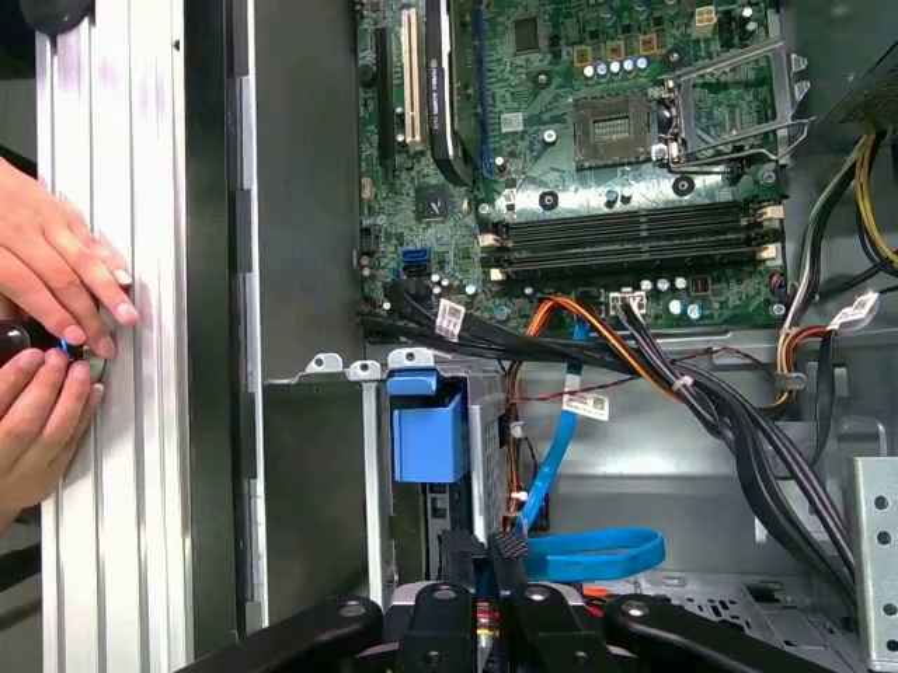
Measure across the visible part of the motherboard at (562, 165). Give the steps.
Physical span ≈ 24.6 cm
Endpoints: (362, 165), (780, 165)
Span in the image = 780 − 362 = 418 px
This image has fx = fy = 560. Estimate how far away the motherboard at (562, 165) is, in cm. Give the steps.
Depth = focal length × physical span ÷ span in the image = 560 × 24.6 ÷ 418 = 33.0 cm
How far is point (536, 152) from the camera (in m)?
0.34
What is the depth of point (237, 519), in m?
0.20
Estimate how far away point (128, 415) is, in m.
0.43
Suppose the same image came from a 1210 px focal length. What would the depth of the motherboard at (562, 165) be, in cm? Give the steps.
Depth = focal length × physical span ÷ span in the image = 1210 × 24.6 ÷ 418 = 71.2 cm
